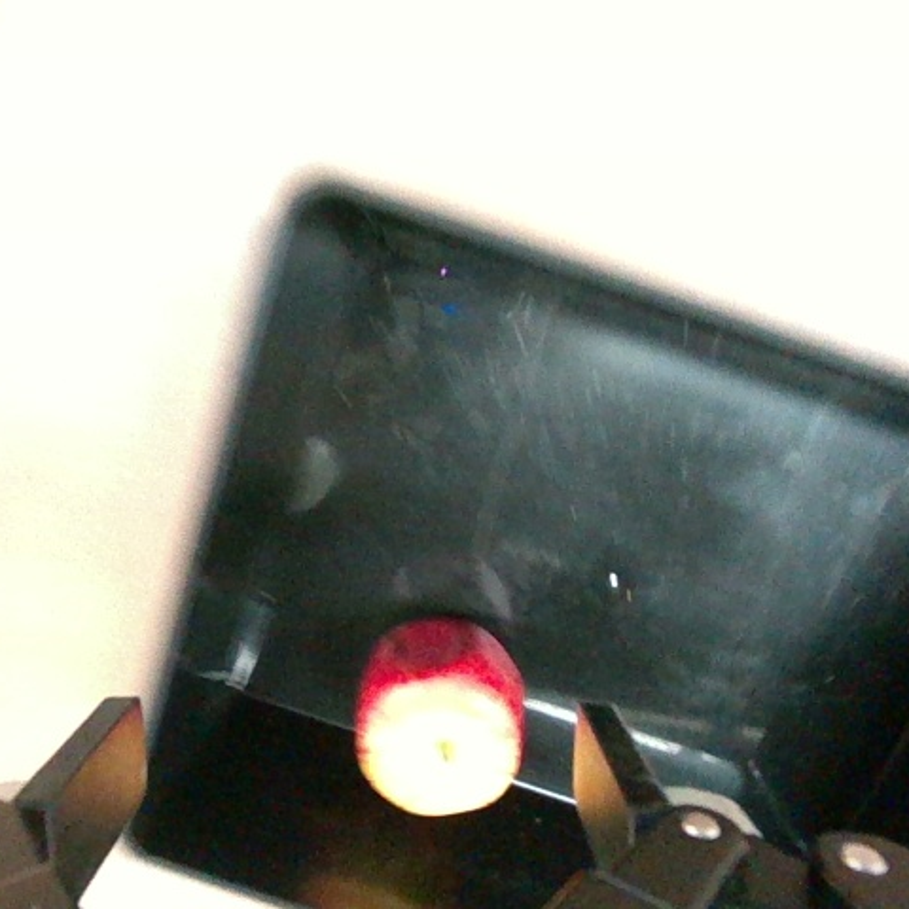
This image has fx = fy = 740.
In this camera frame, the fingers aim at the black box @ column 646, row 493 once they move up.
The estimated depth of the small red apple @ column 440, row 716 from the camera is 28.1 cm.
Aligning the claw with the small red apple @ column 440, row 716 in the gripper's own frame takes 2.3 cm to the right and 4.5 cm down.
